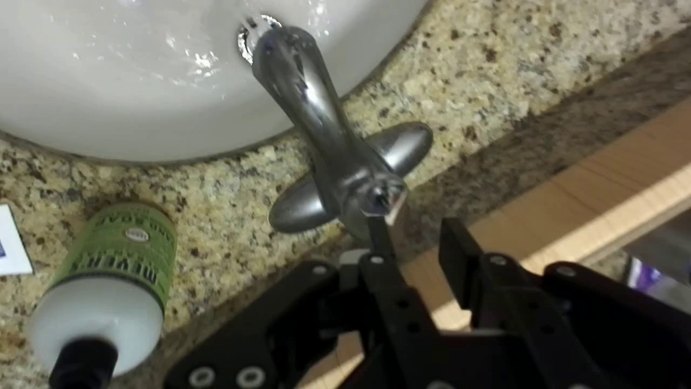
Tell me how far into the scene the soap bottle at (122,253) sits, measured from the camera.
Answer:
244 mm
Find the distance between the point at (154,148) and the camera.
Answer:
307 mm
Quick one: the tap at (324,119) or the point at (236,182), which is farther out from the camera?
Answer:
the point at (236,182)
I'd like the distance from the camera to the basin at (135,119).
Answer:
295 mm
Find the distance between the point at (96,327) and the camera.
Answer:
208 mm
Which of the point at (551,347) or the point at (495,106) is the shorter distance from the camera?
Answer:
the point at (551,347)
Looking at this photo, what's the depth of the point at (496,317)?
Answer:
109 mm
